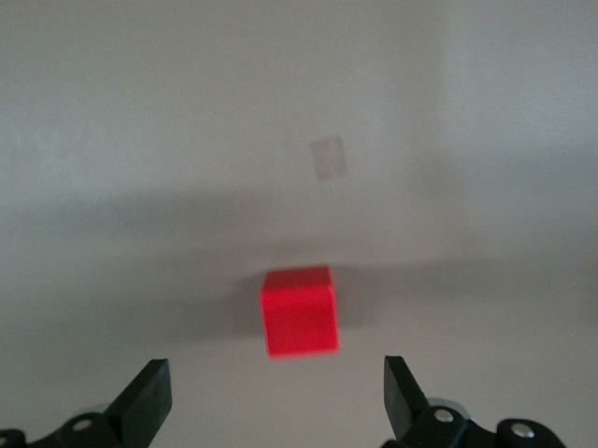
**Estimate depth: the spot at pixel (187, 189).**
It's about 270 millimeters away.

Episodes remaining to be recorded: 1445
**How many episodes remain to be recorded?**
1445 episodes

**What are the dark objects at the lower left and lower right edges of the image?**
The gripper's fingers

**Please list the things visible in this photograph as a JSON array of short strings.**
["red cube", "black gripper fingers", "pale grey surface", "small faint square patch"]

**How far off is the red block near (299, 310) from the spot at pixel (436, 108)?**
The distance is about 173 millimeters.

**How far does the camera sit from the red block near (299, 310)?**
Depth: 240 millimeters.

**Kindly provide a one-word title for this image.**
Manipulation

